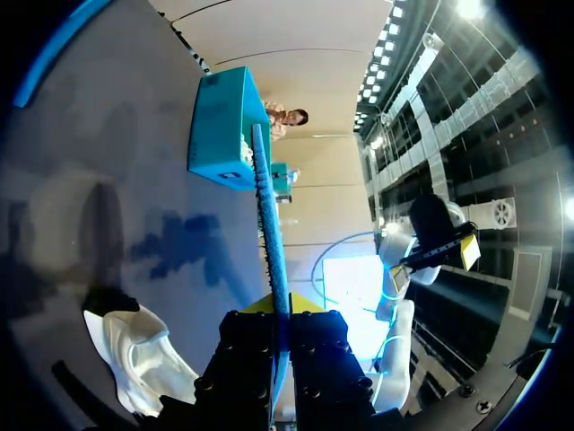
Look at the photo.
Where along the depth axis is pixel (180, 364), counting from the camera? Roughly is fine. ~18 cm
Give me the range from the camera to pixel (164, 228). Roughly is fine. ~32 cm
What's the depth of pixel (299, 190) in this frame? Roughly is fine. ~251 cm
pixel (360, 287) further than 400 cm from cam no
What distance separates pixel (127, 212) from the camera? Roughly is fine. ~22 cm
